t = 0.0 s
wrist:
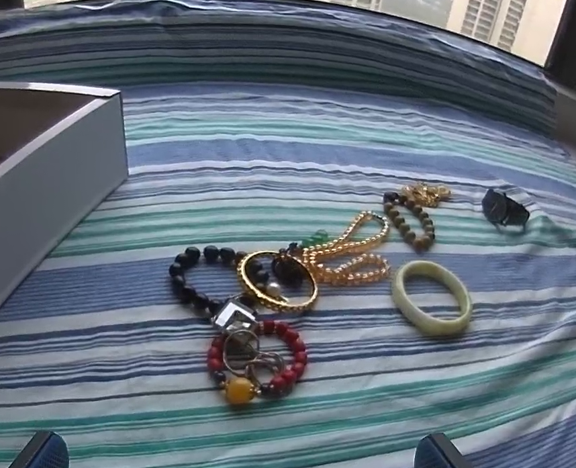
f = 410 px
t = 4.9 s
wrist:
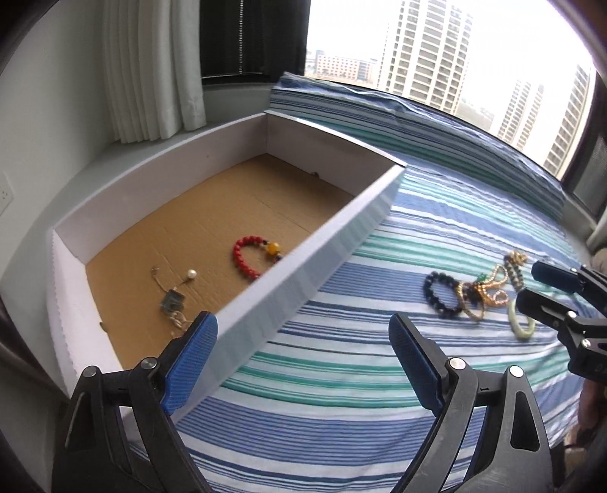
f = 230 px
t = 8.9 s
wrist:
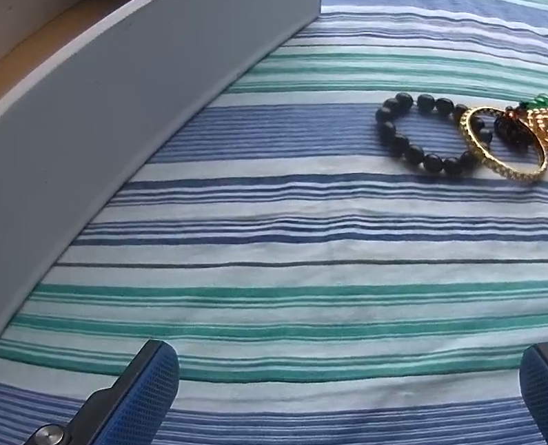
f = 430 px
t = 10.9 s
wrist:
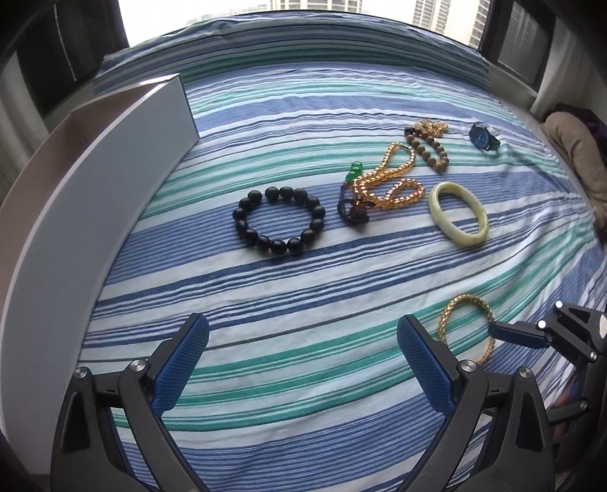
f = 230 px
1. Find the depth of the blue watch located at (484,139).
Roughly 26.2 cm.
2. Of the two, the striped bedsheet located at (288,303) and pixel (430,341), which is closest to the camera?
Looks like pixel (430,341).
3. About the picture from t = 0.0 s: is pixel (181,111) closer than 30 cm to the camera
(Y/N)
N
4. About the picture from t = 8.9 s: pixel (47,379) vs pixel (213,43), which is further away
It's pixel (213,43).
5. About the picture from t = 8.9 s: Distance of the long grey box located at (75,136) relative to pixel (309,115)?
Looks like 15.5 cm.
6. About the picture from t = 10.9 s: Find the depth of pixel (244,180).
I'd say 22.8 cm.
